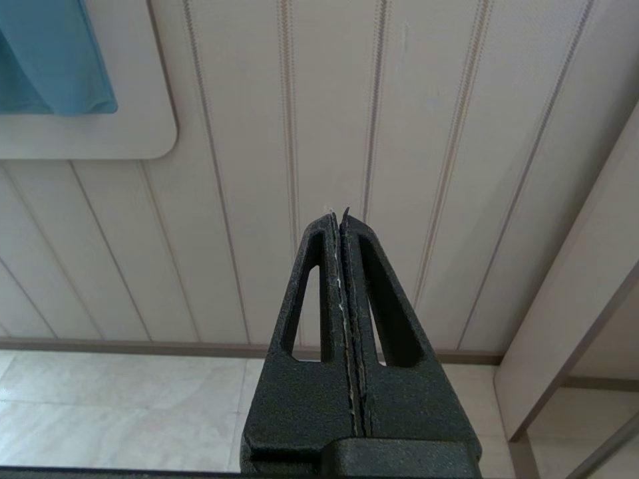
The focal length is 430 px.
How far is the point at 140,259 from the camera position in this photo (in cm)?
79.5

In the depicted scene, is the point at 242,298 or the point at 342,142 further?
the point at 242,298

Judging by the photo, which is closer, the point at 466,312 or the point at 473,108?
the point at 473,108

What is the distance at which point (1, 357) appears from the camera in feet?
3.277

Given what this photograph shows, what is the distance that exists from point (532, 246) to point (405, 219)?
0.239 meters

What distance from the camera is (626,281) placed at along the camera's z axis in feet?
1.842

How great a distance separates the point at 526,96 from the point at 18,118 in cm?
70.8

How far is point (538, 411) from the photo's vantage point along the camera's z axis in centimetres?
78.7

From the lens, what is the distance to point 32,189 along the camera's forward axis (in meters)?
0.684

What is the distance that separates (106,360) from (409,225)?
769 mm

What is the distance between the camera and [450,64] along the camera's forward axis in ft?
1.825

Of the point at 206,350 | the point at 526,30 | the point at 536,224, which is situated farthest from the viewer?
the point at 206,350

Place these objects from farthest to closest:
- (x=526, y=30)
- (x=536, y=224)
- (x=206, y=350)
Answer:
(x=206, y=350) → (x=536, y=224) → (x=526, y=30)

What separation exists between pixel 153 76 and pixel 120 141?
0.122 meters

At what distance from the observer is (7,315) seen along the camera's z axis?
0.925 meters

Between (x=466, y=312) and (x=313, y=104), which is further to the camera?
(x=466, y=312)

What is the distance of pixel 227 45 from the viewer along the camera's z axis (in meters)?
0.536

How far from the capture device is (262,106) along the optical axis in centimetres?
59.2

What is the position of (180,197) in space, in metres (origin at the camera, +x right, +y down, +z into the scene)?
(-0.234, -0.069, 0.699)

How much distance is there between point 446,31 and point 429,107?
9.9 centimetres

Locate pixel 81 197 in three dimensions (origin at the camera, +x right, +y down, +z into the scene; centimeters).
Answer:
(-40.3, -7.0, 69.7)

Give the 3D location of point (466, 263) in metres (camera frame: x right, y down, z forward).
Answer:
(0.269, 0.044, 0.798)

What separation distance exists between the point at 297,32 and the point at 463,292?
22.67 inches
